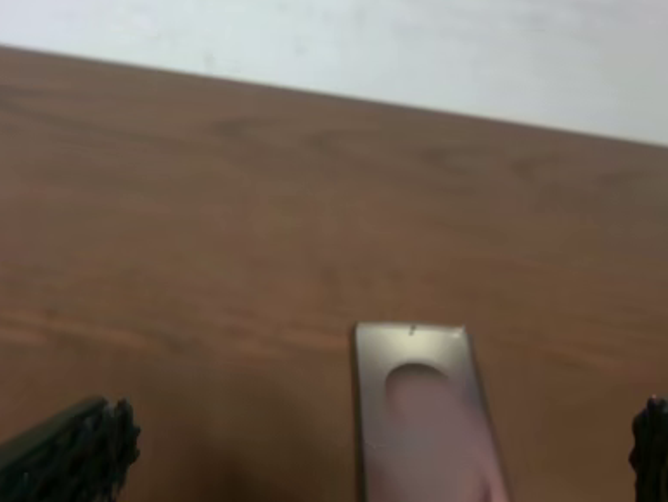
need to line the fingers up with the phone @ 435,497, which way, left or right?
Right.

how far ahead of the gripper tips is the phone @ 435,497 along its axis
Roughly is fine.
13 centimeters.

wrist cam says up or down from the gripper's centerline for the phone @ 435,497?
Down.

